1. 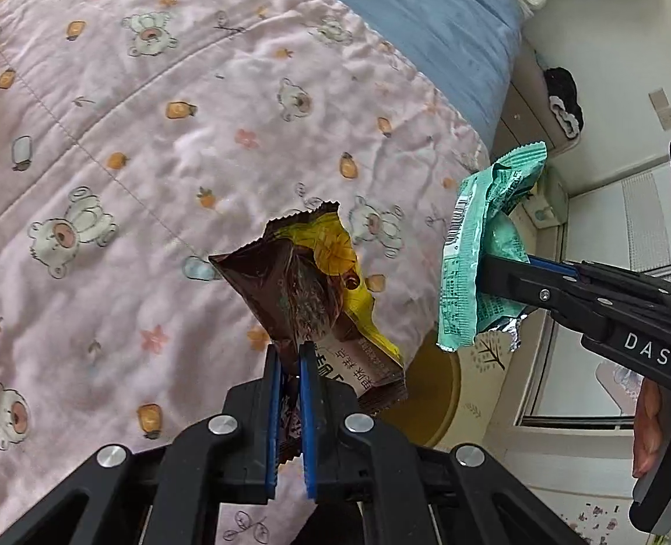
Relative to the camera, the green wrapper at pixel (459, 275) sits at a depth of 6.4 inches.
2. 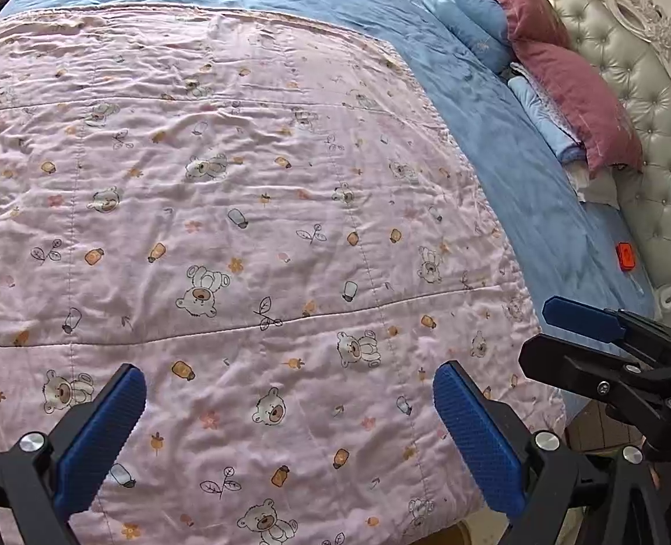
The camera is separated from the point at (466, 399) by 4.0 inches.
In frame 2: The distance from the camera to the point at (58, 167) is 12.9 inches.
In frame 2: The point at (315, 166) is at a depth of 20.1 inches.
